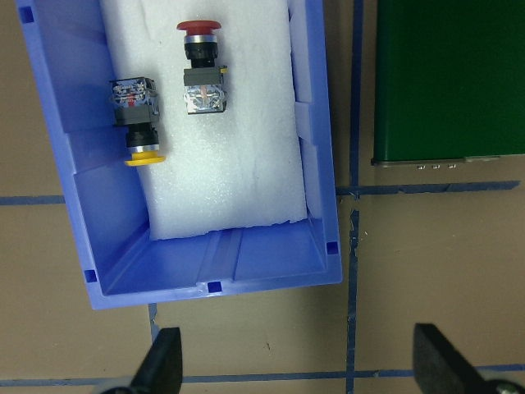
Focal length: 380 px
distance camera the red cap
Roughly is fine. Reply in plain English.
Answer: The red cap lies at roughly 330 millimeters from the camera.
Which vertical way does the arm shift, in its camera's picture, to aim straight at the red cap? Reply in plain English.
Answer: In the gripper's camera frame, the direction toward the red cap is up.
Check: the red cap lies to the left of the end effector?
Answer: yes
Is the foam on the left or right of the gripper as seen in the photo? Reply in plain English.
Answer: The lateral correction needed for the foam is to the left.
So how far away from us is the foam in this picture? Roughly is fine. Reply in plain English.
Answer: The foam is at a depth of 389 millimeters.
